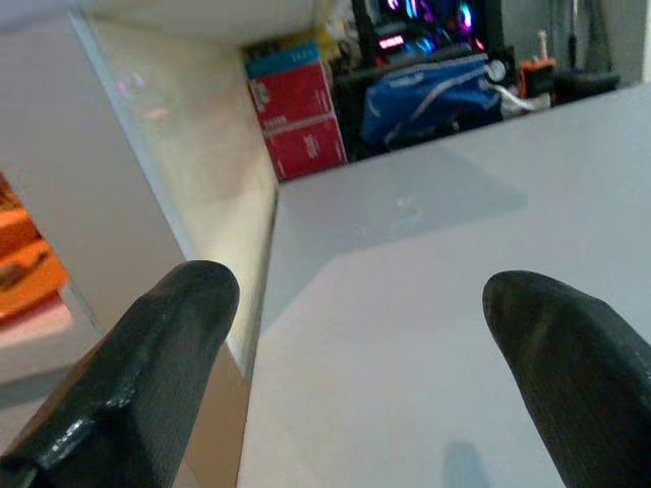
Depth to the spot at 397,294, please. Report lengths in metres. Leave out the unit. 0.361
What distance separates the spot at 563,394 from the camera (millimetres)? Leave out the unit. 74
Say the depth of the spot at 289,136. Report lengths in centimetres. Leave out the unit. 82.8
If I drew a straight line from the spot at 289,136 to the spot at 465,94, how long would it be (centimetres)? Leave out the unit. 37.2
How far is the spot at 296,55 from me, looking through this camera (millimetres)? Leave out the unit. 807
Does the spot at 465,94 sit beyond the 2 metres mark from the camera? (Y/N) N
